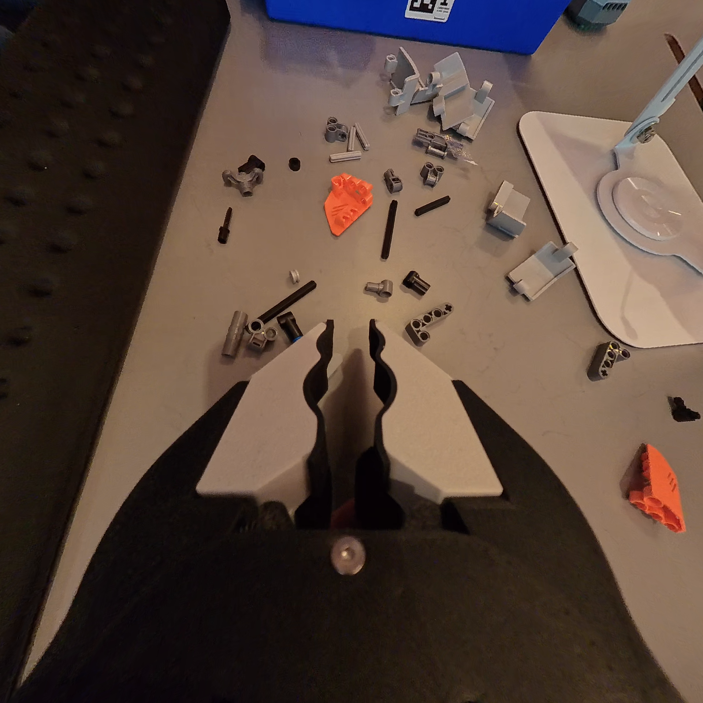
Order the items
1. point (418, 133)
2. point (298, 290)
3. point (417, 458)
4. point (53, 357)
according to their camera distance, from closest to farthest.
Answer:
point (417, 458), point (53, 357), point (298, 290), point (418, 133)

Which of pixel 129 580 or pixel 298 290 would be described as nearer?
pixel 129 580

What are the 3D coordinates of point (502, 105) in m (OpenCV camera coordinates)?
(0.136, -0.222, 0.266)

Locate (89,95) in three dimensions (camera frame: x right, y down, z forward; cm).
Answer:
(-14.2, -13.9, 16.0)

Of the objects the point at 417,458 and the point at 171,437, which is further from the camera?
the point at 171,437

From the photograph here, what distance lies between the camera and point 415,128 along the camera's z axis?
0.235 meters

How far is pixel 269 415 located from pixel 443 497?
0.156 feet

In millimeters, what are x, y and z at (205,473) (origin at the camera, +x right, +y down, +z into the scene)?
(-33, 27, 66)

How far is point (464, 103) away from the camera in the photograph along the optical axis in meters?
0.236

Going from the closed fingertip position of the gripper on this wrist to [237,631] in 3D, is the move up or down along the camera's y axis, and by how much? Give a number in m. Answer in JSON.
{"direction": "down", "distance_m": 0.054}

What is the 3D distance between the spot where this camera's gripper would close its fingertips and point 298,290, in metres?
0.039

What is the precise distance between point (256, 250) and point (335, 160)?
0.092 metres

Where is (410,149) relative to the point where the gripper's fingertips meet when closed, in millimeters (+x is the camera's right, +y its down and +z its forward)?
(45, -140, 73)

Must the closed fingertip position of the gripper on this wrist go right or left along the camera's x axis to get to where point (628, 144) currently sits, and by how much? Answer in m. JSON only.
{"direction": "right", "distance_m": 0.248}

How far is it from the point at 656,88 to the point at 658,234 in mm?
250

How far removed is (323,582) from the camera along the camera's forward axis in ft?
0.152

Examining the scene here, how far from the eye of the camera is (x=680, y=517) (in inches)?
5.92

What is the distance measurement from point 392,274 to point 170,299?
12.7cm

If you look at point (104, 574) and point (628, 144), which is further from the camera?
point (628, 144)

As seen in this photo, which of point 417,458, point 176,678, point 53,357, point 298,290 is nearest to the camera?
point 176,678

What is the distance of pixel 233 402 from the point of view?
8.5 centimetres

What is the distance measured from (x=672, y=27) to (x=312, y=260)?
0.630m

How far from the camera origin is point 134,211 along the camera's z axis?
0.149 m

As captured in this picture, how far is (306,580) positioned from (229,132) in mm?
249

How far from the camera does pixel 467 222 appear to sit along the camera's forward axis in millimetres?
213

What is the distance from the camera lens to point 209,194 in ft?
0.590

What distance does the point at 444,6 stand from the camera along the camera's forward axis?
0.252 m
